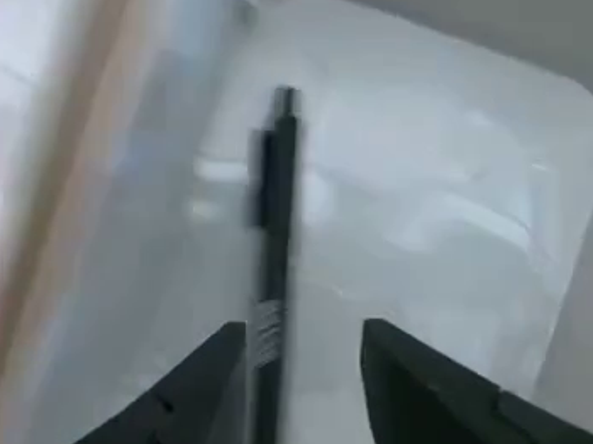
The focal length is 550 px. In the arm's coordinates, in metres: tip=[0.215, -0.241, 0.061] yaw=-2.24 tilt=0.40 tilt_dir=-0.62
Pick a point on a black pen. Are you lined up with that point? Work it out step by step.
Black pen: pixel (271, 263)
Where the gripper would land: (287, 315)
Offset right in the image ≈ -0.004 m
Offset up in the image ≈ 0.017 m
Image right, in the arm's axes = (cos(yaw), sin(yaw)) = (cos(-2.24), sin(-2.24)) = (-0.620, -0.784)
Image up, in the arm's axes = (-sin(yaw), cos(yaw)) = (0.784, -0.620)
Move = offset right × image right + offset up × image up = -0.004 × (-0.620, -0.784) + 0.017 × (0.784, -0.620) = (0.016, -0.007) m
Target = tip + move = (0.215, -0.241) + (0.016, -0.007) = (0.231, -0.248) m
Distance to move = √(0.016² + (-0.007)²) = 0.017 m
Lined up (within 0.02 m)? 0.017 < 0.02, so yes
